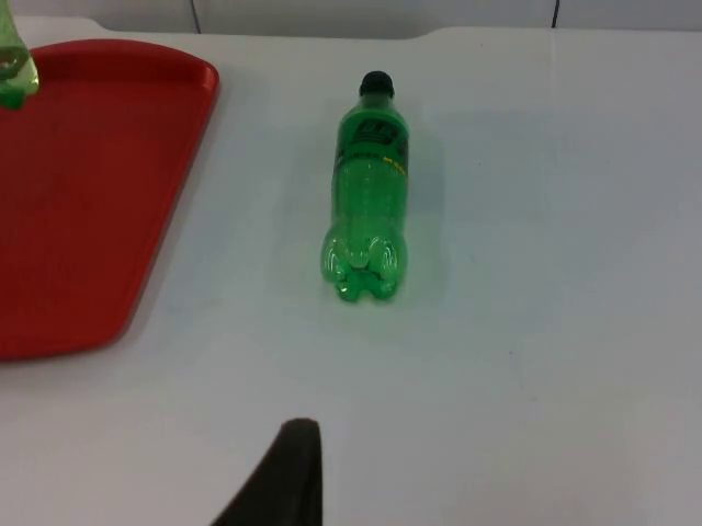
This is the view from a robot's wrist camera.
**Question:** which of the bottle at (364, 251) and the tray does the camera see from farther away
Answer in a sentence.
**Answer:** Seen from the camera, of the bottle at (364, 251) and the tray the further one is the tray.

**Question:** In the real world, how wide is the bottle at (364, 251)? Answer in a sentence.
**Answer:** A gripper closing on the bottle at (364, 251) needs an opening of about 0.06 m.

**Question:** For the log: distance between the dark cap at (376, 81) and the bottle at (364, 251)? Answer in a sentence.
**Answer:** distance from the dark cap at (376, 81) to the bottle at (364, 251) is roughly 0.21 m

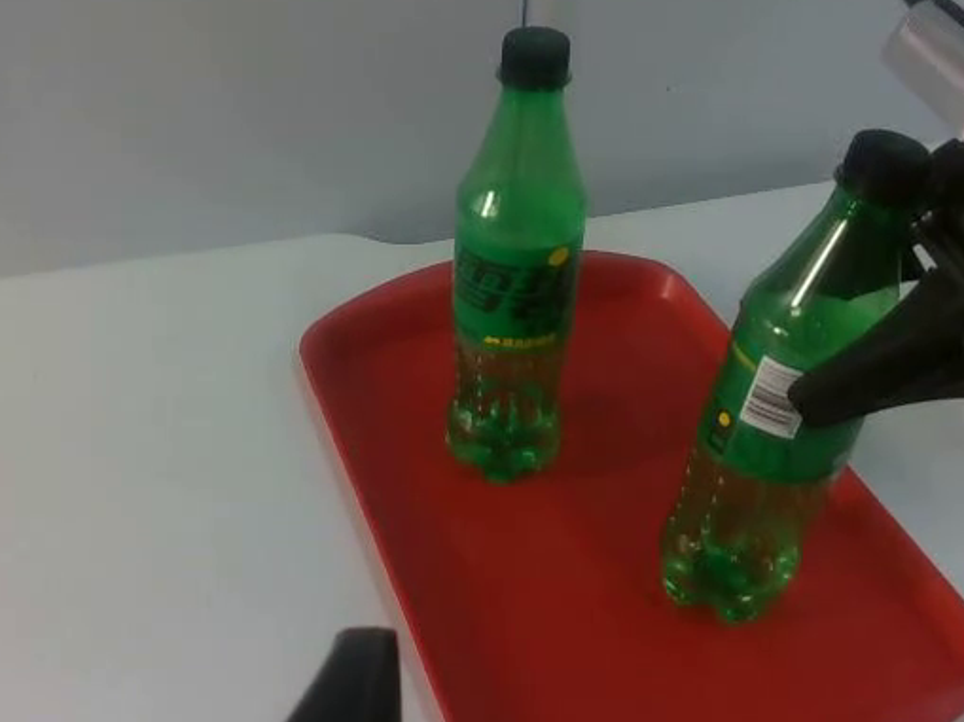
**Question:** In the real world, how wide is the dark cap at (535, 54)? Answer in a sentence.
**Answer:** A gripper closing on the dark cap at (535, 54) needs an opening of about 0.03 m.

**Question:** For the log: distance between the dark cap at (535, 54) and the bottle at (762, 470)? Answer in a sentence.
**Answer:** distance from the dark cap at (535, 54) to the bottle at (762, 470) is roughly 0.20 m

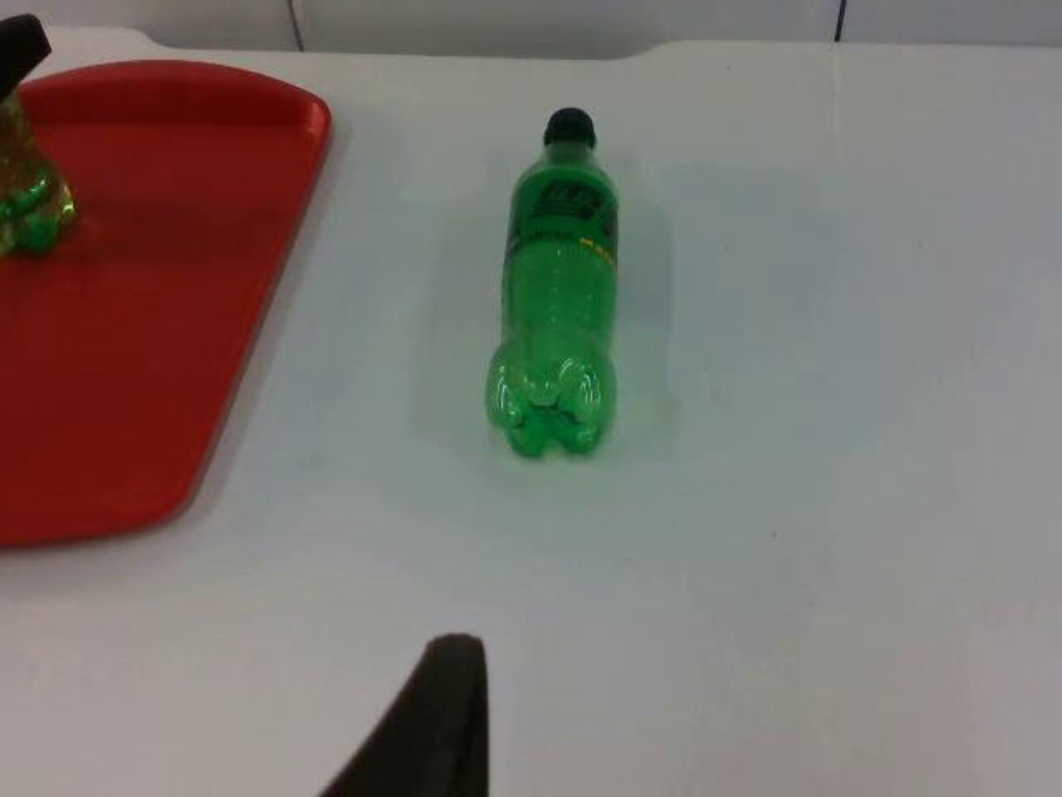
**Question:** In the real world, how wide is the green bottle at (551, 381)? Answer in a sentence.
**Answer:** A gripper closing on the green bottle at (551, 381) needs an opening of about 0.06 m.

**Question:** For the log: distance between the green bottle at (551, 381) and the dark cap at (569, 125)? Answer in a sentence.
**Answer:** distance from the green bottle at (551, 381) to the dark cap at (569, 125) is roughly 0.21 m

